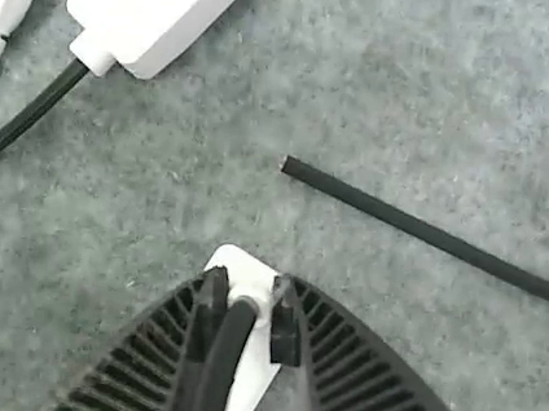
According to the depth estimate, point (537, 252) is 6.9 in from the camera.
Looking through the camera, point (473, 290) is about 6.9 in away.
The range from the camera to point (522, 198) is 7.1 in.
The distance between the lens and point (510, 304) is 6.8 in.
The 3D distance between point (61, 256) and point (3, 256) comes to 0.7 in.
